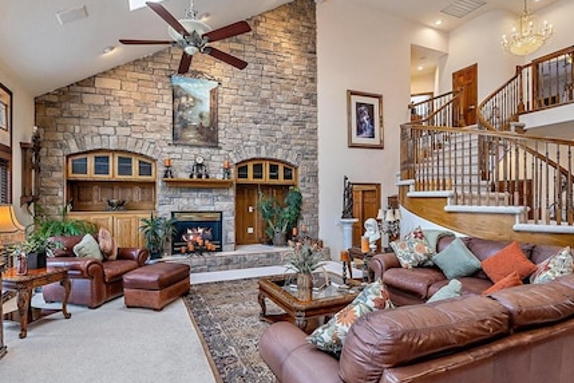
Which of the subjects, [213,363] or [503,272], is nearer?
[213,363]

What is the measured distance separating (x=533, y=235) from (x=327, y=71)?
17.1 ft

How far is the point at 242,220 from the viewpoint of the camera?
7.41 metres

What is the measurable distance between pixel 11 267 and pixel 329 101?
6329mm

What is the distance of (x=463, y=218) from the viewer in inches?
190

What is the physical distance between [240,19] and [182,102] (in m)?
2.02

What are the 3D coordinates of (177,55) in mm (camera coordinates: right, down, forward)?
(-2107, -2589, 6626)

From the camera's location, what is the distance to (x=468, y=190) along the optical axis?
513cm

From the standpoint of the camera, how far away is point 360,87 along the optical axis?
799cm

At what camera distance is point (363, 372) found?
123 centimetres

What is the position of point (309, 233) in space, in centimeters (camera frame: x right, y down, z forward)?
(48, 91, 733)

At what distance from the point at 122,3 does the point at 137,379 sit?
4.11 meters

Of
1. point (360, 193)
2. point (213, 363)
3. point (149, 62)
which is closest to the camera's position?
point (213, 363)

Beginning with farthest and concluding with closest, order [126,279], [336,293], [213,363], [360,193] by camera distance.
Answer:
1. [360,193]
2. [126,279]
3. [336,293]
4. [213,363]

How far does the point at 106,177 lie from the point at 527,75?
8332 millimetres

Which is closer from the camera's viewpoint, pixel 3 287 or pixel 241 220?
pixel 3 287

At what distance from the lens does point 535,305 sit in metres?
1.53

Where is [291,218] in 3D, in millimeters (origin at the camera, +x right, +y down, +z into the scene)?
(75, 575, 7110)

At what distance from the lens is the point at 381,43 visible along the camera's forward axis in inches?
327

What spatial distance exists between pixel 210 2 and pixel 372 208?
519cm

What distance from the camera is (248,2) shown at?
6.23m

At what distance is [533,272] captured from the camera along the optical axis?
3043mm

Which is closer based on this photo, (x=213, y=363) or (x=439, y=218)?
(x=213, y=363)
